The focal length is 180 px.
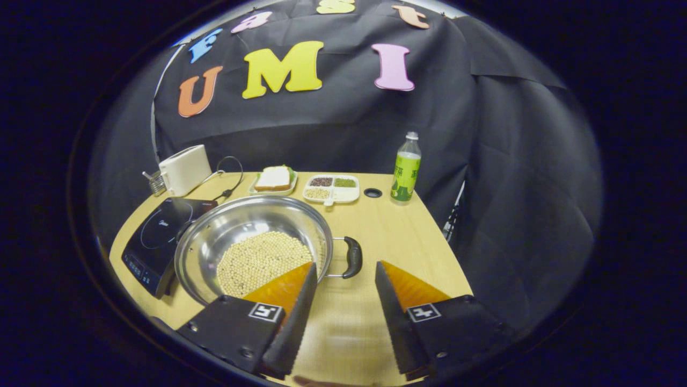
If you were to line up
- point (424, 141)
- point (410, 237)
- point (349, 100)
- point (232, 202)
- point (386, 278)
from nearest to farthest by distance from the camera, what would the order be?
point (386, 278)
point (232, 202)
point (410, 237)
point (349, 100)
point (424, 141)

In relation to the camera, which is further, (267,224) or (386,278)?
(267,224)

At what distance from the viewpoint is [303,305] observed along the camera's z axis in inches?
3.41

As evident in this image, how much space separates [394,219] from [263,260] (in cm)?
30.9

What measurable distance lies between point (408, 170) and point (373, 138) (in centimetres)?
38.6

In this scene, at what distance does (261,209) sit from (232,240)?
10.0 cm

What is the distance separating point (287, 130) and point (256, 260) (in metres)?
0.61

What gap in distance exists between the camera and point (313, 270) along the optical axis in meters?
0.13

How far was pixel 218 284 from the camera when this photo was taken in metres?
0.20

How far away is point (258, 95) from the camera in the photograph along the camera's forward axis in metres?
0.56

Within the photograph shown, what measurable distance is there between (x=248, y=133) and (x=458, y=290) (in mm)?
921

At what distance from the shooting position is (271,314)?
0.06 metres

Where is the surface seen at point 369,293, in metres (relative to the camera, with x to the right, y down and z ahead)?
(0.039, 0.172, 0.235)

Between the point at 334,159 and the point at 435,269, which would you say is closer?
the point at 435,269

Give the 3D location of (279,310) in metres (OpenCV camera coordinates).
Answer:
(-0.033, 0.065, 0.066)

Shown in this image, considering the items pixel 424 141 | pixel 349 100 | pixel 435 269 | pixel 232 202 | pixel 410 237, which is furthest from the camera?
pixel 424 141

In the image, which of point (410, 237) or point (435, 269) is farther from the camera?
point (410, 237)

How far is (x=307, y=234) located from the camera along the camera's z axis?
1.000 ft

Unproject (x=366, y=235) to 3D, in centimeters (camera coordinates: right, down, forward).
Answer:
(4.6, 9.2, 36.0)

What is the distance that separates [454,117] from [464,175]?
0.34 meters

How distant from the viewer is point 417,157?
0.39 m

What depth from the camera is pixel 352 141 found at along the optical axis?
72.4 centimetres

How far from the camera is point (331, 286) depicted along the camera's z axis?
0.810ft
